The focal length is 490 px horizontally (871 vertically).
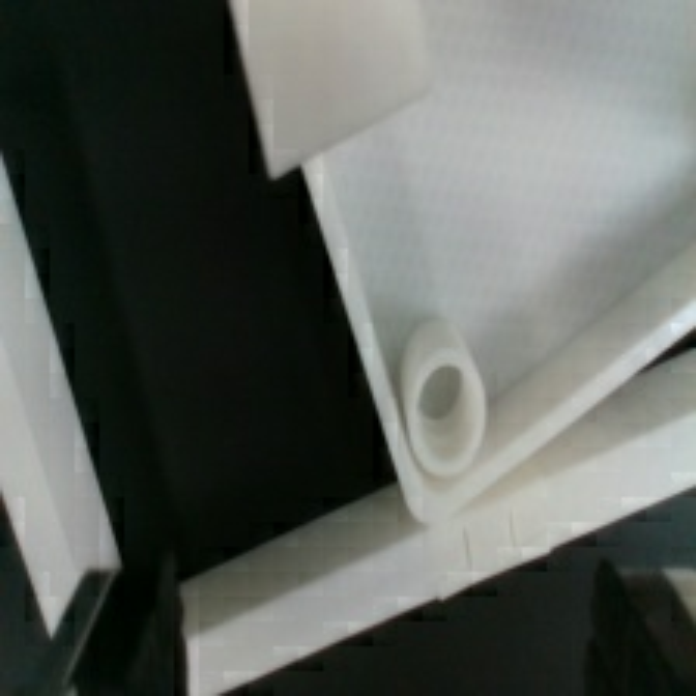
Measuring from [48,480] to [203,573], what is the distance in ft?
0.24

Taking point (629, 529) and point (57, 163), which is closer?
point (57, 163)

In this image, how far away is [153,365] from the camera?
0.23 m

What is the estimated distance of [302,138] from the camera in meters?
0.09

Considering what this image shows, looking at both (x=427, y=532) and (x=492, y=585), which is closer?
(x=427, y=532)

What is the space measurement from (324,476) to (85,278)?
12.1 centimetres

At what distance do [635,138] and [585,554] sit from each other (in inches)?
4.62

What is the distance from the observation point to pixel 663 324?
20.2 cm

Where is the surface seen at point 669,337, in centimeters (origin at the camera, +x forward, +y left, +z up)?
(20.3, -13.0, 0.1)

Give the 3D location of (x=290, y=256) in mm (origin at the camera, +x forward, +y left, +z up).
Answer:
(222, 28, 22)

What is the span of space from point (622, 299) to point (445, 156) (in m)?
0.09

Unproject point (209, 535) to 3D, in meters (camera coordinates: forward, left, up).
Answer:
(0.246, 0.072, -0.054)

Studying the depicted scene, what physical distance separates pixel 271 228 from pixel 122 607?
0.503 feet

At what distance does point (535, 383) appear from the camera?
0.741 feet

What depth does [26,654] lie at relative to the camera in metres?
0.26

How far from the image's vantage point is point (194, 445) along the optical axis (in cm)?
23.7

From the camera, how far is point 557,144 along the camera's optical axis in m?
0.21

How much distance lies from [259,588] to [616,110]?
0.655ft

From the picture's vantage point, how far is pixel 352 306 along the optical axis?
7.74 inches

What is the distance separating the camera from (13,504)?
0.21 m

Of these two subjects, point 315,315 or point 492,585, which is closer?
point 315,315
